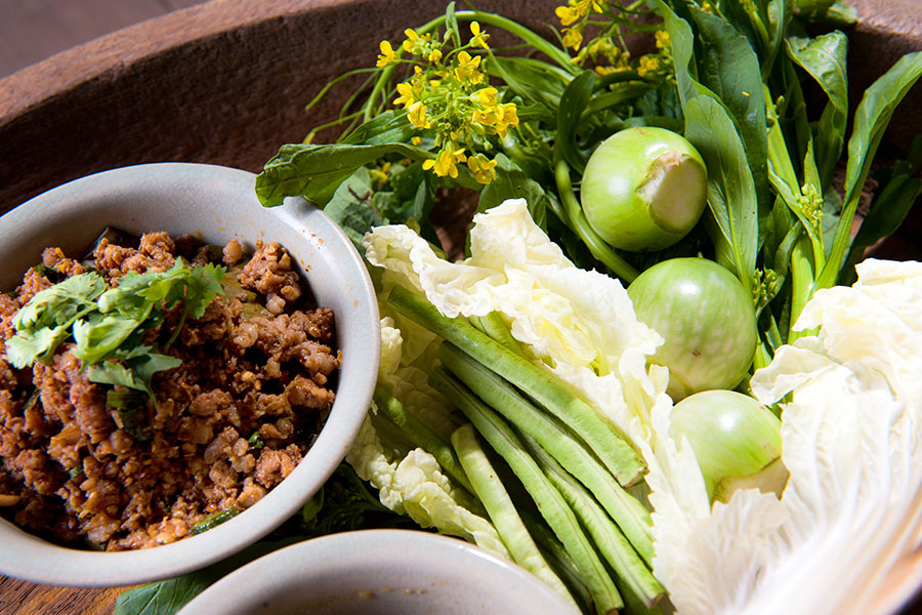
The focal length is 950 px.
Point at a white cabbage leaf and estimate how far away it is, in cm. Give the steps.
Location: (537, 305)
Edge pixels: (377, 228), (664, 385)
Size in pixels = sqrt((664 - 377)^2 + (385 - 228)^2) = 327 px
Real size: about 11.4 cm
Distance from the camera = focal length * real size / size in pixels = 950 * 11.4 / 327 = 33.1 cm
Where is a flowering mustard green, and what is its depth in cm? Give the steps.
Location: (451, 99)
Edge pixels: (410, 28), (490, 181)
Size in pixels = sqrt((490 - 410)^2 + (181 - 28)^2) = 173 px
Real size: about 6.1 cm
Distance from the camera = focal length * real size / size in pixels = 950 * 6.1 / 173 = 33.5 cm
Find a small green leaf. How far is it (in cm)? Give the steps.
Location: (726, 185)
Edge pixels: (704, 96), (751, 287)
Size in pixels = sqrt((751 - 704)^2 + (287 - 96)^2) = 197 px
Real size: about 7.2 cm
Distance from the camera = focal length * real size / size in pixels = 950 * 7.2 / 197 = 34.7 cm
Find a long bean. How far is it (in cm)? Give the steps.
Location: (529, 384)
Edge pixels: (395, 286), (645, 468)
Size in pixels = sqrt((645 - 395)^2 + (468 - 286)^2) = 309 px
Real size: about 10.3 cm
Distance from the camera = focal length * real size / size in pixels = 950 * 10.3 / 309 = 31.7 cm
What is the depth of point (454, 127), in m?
0.328
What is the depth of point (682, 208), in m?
0.345
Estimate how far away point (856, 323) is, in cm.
32.0
